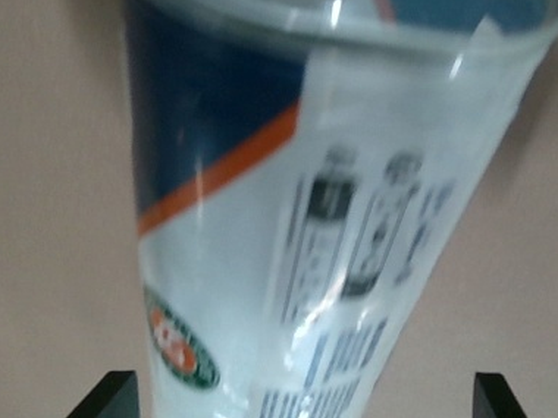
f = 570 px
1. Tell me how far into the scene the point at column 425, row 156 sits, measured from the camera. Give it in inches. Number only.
3.5
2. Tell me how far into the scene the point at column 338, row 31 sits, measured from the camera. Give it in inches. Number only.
2.9
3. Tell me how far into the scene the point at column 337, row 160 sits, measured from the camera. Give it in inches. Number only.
3.5
